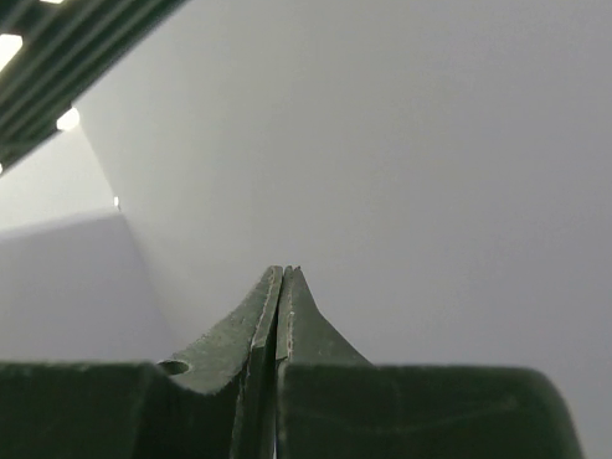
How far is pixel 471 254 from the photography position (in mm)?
829

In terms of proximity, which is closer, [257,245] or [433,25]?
[433,25]

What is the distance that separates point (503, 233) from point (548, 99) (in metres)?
0.217

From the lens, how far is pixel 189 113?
110.4 cm

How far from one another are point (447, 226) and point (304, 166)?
0.299 metres

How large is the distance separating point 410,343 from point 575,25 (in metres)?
0.589

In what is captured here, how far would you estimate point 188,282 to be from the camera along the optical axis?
123.2 centimetres

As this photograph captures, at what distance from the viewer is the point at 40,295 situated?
1.091m

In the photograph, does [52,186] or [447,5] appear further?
[52,186]

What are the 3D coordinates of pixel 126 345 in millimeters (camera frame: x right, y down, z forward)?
(-450, 290, 1217)

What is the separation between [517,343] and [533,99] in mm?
395

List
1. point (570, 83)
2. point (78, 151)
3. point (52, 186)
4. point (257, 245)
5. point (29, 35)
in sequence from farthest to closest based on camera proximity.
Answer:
point (29, 35), point (52, 186), point (78, 151), point (257, 245), point (570, 83)

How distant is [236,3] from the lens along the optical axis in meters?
0.970

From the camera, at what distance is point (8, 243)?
1.073 metres

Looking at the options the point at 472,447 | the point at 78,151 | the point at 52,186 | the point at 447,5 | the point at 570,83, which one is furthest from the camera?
the point at 52,186

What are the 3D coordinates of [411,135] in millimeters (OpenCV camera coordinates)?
(181, -161, 837)

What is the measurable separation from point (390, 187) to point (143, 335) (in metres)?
0.770

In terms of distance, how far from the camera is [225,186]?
108.9 cm

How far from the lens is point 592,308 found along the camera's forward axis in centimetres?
74.5

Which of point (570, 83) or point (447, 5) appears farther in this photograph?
point (447, 5)

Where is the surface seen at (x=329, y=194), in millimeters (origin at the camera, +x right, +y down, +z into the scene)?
(45, -69, 948)

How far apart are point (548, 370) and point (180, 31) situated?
38.90 inches

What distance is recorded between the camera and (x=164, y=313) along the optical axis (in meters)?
1.309
